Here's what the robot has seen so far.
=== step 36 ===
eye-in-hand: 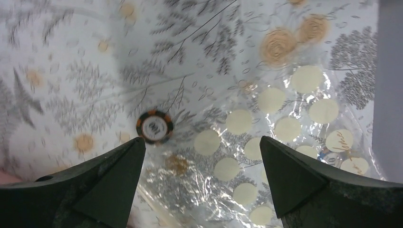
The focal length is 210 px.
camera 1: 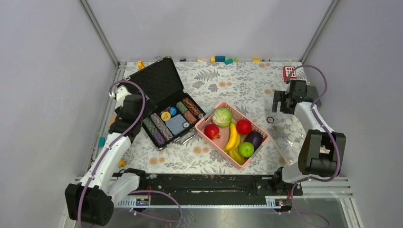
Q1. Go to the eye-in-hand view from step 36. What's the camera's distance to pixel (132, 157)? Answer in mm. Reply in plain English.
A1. Somewhere near 124 mm.

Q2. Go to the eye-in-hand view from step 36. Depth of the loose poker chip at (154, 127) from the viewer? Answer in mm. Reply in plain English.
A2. Roughly 225 mm from the viewpoint.

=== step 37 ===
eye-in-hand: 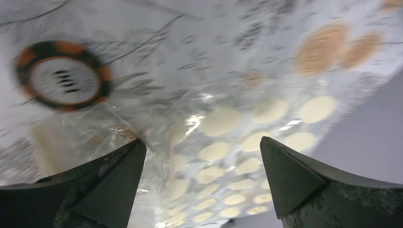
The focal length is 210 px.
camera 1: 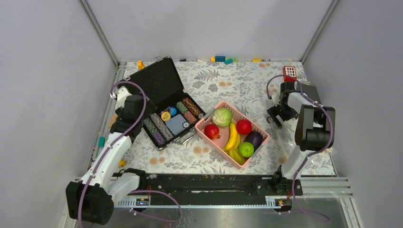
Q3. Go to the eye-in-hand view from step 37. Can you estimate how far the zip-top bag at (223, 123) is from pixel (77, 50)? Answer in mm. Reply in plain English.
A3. My estimate is 108 mm.

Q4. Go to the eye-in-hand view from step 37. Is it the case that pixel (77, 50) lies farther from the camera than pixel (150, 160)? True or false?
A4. False

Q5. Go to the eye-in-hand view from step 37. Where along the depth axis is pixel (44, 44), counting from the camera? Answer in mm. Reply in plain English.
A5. The depth is 86 mm.

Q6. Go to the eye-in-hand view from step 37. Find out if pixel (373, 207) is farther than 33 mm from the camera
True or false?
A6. True

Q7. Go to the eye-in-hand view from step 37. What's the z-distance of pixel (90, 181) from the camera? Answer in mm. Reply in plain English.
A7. Somewhere near 78 mm.

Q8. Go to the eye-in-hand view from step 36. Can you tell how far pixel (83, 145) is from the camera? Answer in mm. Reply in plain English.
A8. 225 mm from the camera.

